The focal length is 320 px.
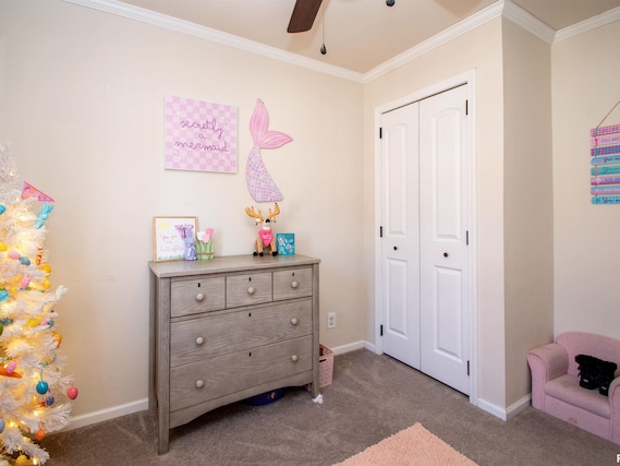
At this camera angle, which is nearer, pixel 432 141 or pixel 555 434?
pixel 555 434

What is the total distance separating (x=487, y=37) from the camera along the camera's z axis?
2.07 meters

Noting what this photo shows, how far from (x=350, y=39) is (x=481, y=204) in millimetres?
1519

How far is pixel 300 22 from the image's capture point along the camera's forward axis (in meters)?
1.62

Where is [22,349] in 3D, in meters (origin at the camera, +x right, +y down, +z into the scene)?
(-1.25, 0.51, 1.36)

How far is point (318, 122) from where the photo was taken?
275 centimetres

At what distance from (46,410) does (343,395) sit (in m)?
1.70

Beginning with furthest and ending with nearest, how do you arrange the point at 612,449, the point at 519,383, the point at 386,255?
the point at 386,255
the point at 519,383
the point at 612,449

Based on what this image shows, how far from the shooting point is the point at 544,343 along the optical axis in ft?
7.56

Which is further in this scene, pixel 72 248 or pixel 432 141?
pixel 432 141

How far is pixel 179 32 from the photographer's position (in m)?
2.13

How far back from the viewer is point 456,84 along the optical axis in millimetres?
2247

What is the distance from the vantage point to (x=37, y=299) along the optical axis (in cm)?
141

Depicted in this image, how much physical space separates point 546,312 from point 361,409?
149 centimetres

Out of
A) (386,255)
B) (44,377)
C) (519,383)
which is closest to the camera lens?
(44,377)

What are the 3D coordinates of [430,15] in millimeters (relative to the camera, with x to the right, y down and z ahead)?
(791, -1425, 2121)

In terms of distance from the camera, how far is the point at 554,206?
236 cm

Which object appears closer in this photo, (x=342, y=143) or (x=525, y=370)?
(x=525, y=370)

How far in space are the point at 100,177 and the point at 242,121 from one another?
40.2 inches

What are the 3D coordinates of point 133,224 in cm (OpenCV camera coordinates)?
(-113, -6, 201)

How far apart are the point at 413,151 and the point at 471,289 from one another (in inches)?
45.2

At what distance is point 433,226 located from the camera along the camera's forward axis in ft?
8.07

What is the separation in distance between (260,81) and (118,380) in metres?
2.30
